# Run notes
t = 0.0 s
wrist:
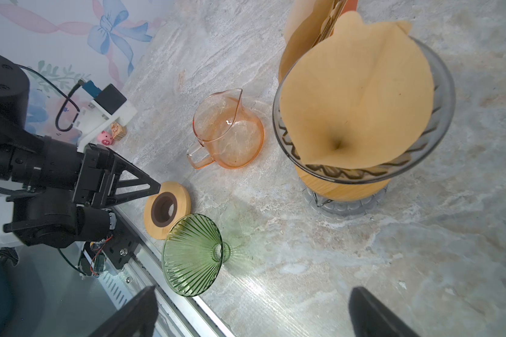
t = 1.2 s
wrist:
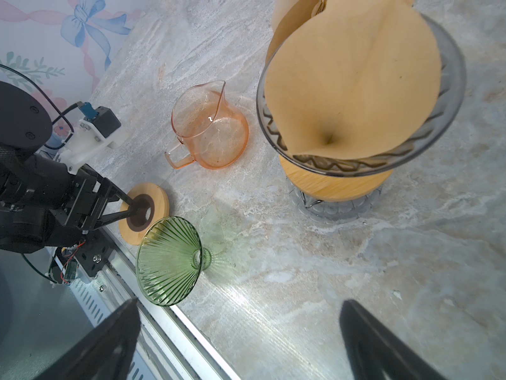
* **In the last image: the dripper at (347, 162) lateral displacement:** 0.06 metres right
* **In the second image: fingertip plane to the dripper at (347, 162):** 0.05 metres
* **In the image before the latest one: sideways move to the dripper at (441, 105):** 0.11 metres right
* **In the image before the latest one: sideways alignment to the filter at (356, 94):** 0.09 metres right
